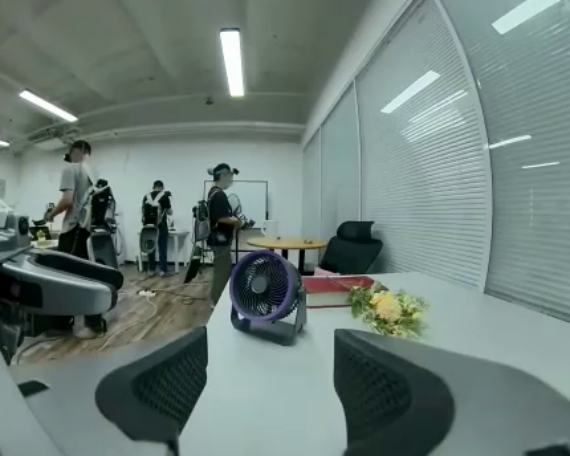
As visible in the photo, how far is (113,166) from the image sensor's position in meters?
3.465

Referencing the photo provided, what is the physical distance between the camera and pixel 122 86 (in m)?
2.760

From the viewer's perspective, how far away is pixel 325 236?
102.89 inches

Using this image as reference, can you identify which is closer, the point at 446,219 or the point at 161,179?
the point at 446,219

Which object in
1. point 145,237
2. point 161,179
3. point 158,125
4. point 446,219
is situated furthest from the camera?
point 161,179

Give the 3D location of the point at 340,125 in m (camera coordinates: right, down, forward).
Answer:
(0.634, -1.162, 2.125)

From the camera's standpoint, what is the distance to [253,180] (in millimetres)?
3758

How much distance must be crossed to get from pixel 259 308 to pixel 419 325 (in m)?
0.394

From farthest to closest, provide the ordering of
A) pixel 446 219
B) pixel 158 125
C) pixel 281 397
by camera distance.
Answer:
pixel 158 125 → pixel 446 219 → pixel 281 397

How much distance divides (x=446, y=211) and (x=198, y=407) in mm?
1168

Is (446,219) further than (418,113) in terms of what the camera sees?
No

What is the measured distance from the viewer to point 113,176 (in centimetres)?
346.6

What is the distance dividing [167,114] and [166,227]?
2.390 m

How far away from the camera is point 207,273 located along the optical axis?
3.501 m

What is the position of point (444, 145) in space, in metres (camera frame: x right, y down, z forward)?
(0.806, -0.417, 0.839)

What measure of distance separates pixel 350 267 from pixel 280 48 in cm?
320.4

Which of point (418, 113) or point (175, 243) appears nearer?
point (418, 113)

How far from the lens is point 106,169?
3.441m

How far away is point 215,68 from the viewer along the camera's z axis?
2.829 m

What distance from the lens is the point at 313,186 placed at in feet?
10.487

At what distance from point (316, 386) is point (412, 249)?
108.4cm

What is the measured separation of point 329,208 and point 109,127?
4.935m

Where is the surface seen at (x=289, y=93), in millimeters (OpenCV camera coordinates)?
(109, -2261, 3036)
